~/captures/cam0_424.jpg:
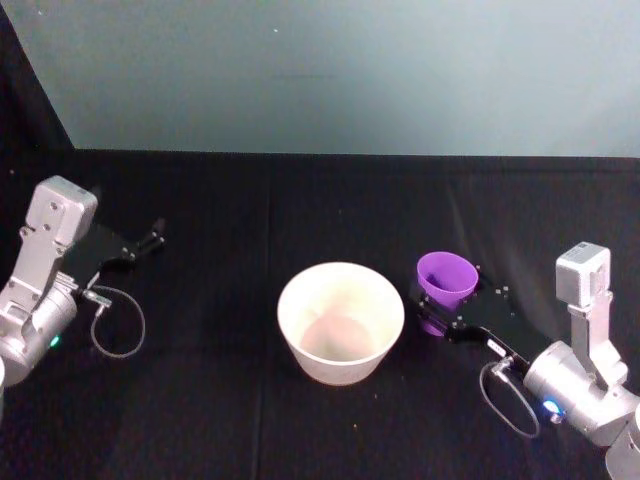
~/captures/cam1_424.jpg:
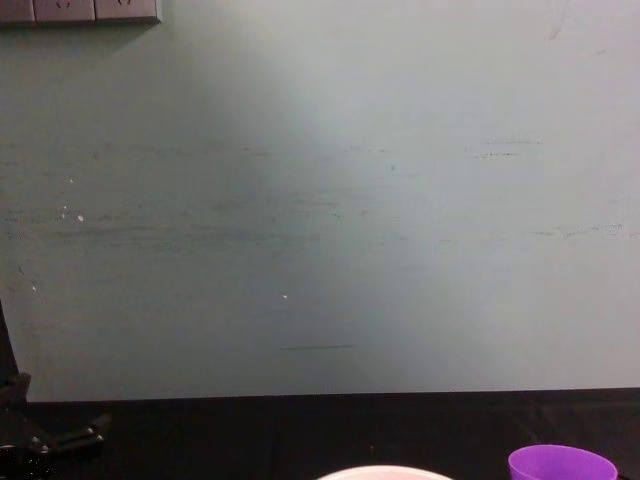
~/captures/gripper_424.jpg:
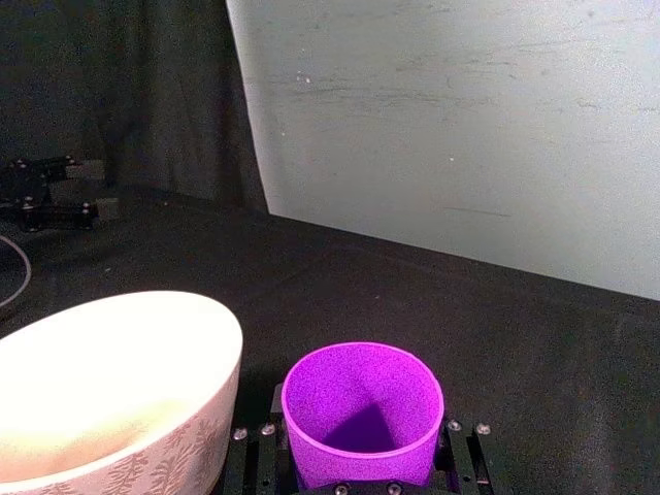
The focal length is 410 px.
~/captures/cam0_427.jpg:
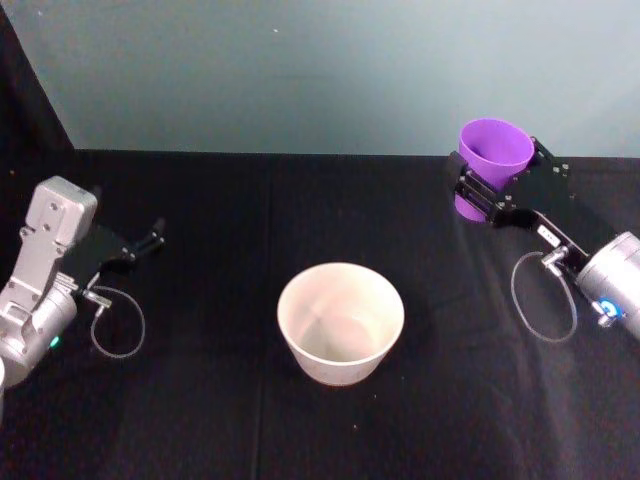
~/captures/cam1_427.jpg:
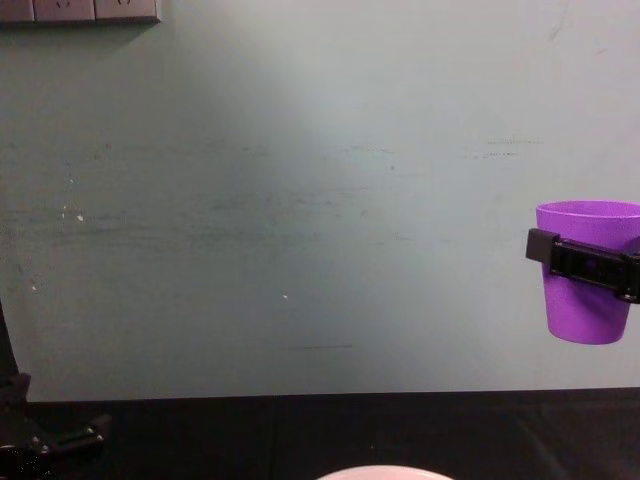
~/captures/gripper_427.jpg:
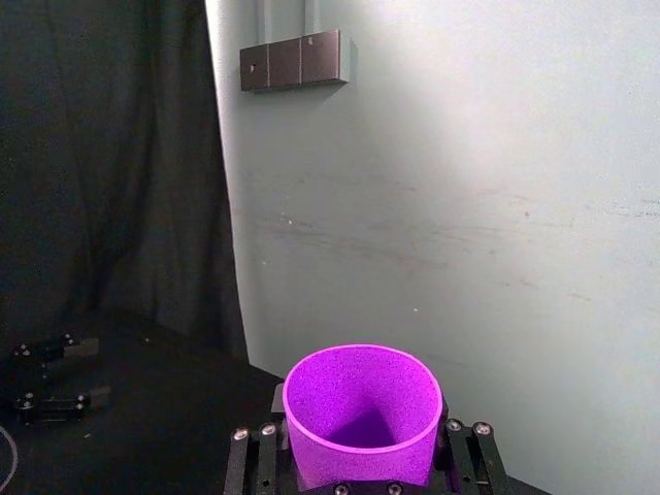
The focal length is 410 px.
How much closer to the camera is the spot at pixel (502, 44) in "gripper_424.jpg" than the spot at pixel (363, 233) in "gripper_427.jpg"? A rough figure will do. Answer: 221 millimeters
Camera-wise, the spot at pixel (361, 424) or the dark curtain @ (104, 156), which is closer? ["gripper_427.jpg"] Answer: the spot at pixel (361, 424)
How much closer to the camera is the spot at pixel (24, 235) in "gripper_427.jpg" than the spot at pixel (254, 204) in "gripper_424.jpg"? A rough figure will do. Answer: 170 millimeters
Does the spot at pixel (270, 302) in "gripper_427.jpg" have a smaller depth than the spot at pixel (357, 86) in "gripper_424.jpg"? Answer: no
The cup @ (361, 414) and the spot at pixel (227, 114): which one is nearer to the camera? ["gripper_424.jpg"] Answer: the cup @ (361, 414)
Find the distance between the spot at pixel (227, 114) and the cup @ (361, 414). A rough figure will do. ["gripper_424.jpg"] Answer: 826 millimeters
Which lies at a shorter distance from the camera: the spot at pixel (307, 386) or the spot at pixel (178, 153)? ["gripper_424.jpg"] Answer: the spot at pixel (307, 386)
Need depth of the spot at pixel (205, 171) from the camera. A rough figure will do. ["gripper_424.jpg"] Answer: 921 millimeters
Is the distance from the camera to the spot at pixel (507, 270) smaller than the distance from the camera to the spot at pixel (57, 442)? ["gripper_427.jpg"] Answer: no
